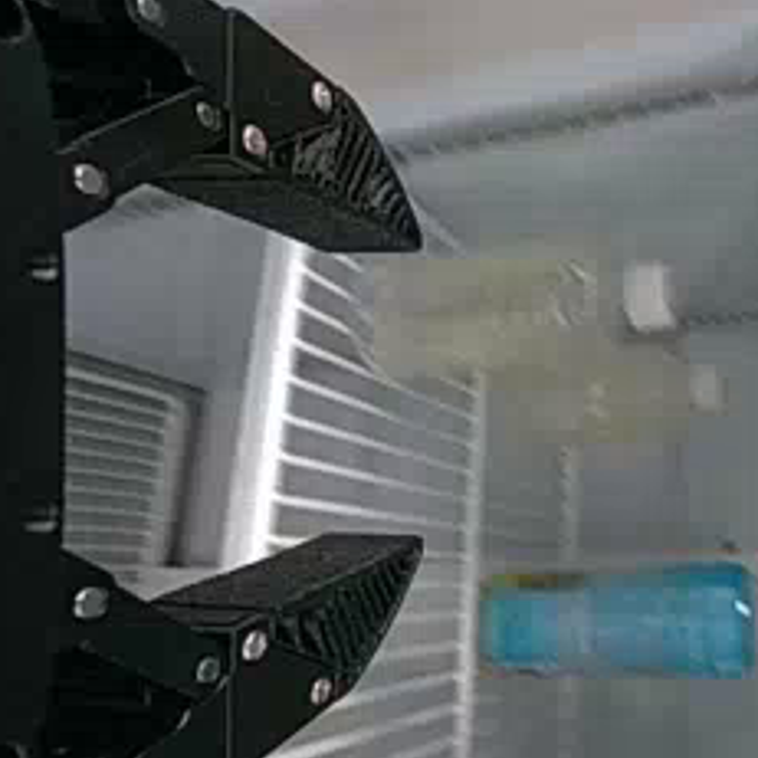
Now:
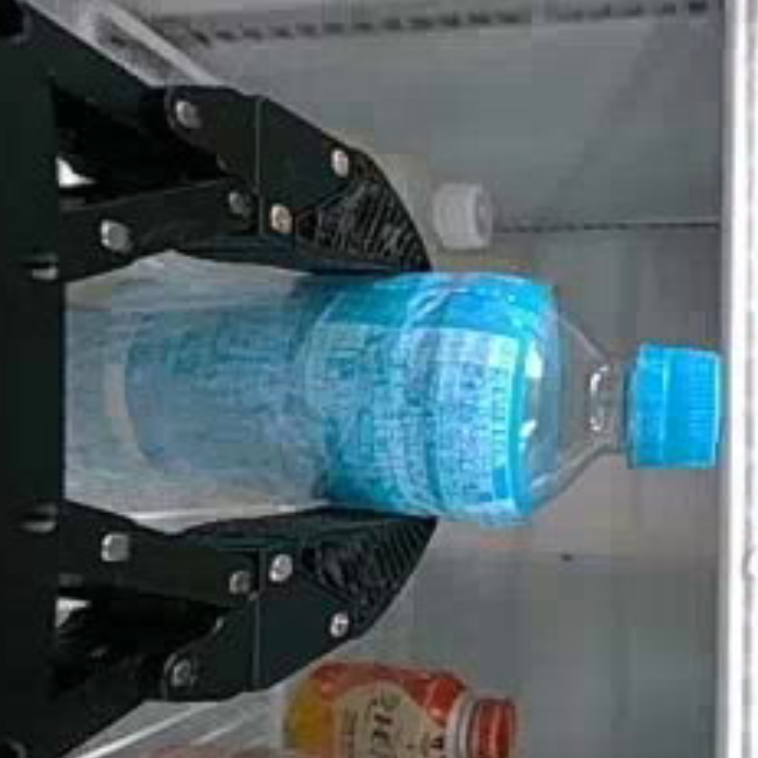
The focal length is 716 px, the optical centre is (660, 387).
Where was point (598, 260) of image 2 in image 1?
[743, 350]
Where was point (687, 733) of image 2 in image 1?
out of view
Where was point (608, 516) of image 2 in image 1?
out of view
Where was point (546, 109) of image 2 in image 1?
[710, 193]
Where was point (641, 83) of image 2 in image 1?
out of view
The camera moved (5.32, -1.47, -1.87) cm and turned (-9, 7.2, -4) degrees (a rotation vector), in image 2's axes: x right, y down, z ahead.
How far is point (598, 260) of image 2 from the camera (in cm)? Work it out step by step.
Match in image 1: (743, 350)
Lens distortion: small
Without the rotation = (743, 350) rotated by (9, -7.2, 4) degrees = (660, 239)
Shift in x = 660 - 598 = 62 px
Pixels from centre = 660 - 660 = 0 px
Depth = (focal length * move right - pixels from centre * move ahead) / shift = (716 * 5.32 - 0 * (-1.87)) / 62 = (3809.12 - 0) / 62 = 3809.12 / 62 = 61.4 cm
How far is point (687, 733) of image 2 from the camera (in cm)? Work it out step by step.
Match in image 1: out of view, so can't triangulate
Estimated depth: about 57.1 cm
